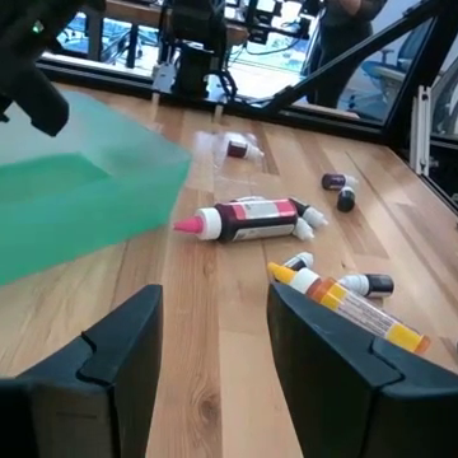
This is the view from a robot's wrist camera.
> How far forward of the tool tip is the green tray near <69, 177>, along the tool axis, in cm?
32.8
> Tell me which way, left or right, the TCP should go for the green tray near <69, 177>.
left
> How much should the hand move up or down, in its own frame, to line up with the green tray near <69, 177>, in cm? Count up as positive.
-3.7
